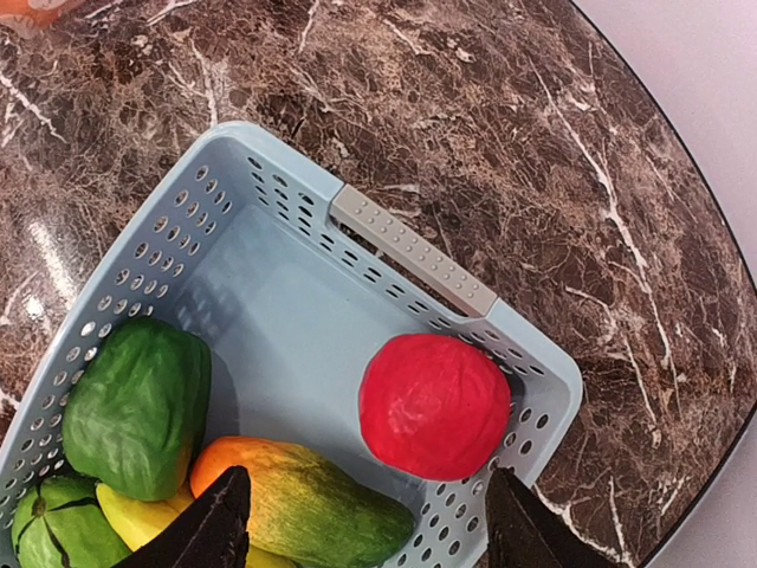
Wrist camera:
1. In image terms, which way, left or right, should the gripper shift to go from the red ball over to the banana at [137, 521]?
Left.
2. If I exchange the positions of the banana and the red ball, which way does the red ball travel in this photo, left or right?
Left.
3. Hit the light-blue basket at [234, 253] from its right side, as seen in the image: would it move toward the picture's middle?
No.
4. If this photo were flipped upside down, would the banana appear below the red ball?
No.
